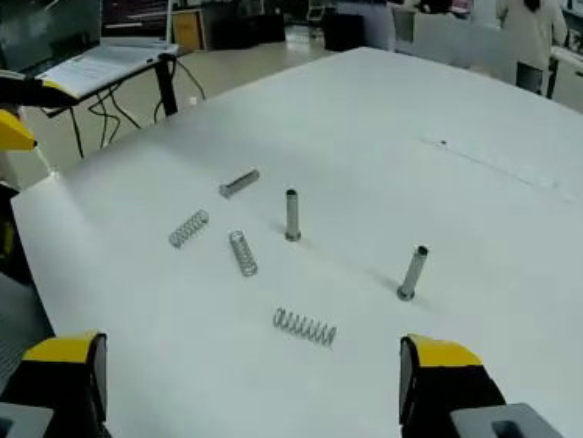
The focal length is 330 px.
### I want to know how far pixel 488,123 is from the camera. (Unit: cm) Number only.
59.4

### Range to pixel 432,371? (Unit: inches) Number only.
3.1

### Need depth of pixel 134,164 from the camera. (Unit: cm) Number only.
49.4

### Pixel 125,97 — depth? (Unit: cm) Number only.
318.1

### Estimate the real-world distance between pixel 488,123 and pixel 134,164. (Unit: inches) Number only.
27.5

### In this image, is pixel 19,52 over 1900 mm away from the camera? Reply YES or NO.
YES

